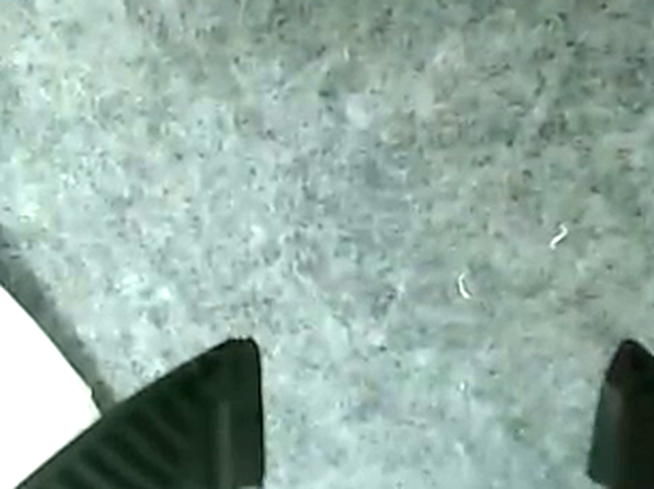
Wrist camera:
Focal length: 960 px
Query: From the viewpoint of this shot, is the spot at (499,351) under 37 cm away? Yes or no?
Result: Yes.
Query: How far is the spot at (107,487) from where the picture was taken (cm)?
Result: 10.2 cm.
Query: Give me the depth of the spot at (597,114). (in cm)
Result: 16.4 cm.
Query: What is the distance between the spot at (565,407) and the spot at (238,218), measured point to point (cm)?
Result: 7.1 cm.
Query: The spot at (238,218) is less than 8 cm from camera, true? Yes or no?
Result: No.
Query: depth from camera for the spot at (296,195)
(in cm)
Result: 16.9 cm.
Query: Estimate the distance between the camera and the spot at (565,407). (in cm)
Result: 18.3 cm.
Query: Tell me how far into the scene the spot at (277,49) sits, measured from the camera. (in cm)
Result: 16.0 cm.
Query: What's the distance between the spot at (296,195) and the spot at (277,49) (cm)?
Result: 2.6 cm.
